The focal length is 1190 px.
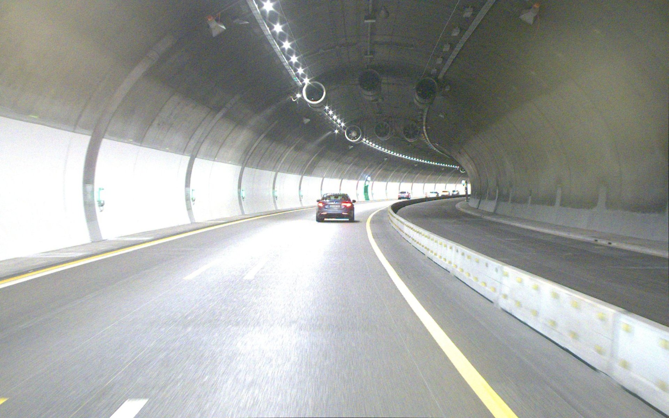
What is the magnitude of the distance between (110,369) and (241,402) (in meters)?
1.93

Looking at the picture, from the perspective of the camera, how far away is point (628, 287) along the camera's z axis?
62.9ft

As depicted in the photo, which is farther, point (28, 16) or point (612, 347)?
point (28, 16)

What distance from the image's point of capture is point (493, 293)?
55.6ft

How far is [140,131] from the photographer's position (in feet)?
127

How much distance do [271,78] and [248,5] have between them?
1841cm

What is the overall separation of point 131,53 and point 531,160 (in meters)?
38.9

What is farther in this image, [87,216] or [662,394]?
[87,216]

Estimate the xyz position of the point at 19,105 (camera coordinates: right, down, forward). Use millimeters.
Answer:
(-6568, -2082, 25055)

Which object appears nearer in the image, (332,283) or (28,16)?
(332,283)

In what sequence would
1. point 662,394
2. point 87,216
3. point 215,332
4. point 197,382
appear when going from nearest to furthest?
1. point 662,394
2. point 197,382
3. point 215,332
4. point 87,216

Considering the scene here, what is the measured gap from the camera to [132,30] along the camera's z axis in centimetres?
2941

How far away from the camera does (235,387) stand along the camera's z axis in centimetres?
919

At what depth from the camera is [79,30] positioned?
84.3 feet

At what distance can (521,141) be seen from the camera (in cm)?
6719

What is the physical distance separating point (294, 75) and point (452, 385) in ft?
163

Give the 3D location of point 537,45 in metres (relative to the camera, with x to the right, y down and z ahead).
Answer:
(7.19, -5.53, 41.82)

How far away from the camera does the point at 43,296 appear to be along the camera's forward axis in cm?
1663

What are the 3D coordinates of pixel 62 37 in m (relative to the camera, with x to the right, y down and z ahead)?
(-5.66, -3.49, 25.11)

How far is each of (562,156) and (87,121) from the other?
96.1 ft

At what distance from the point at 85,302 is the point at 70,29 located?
10.7m

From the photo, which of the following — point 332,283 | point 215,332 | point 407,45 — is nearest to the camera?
point 215,332

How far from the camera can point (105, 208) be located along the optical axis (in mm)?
35192
